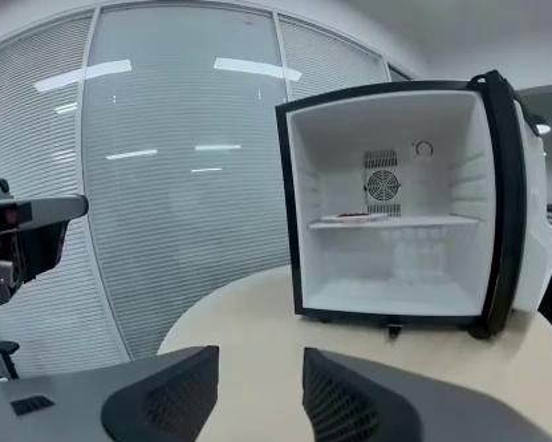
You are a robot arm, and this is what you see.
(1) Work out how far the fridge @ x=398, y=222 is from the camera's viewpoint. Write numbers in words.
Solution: fifteen inches
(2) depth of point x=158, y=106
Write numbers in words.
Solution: thirty-four inches
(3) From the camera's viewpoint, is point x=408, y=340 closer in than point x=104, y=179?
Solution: yes
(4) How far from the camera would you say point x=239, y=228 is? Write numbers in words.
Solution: forty-one inches
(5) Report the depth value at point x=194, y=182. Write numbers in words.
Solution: thirty-seven inches
